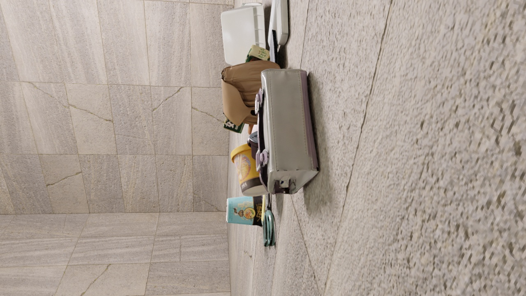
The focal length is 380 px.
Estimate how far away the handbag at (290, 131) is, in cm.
69.1
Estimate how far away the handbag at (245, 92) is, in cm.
91.6
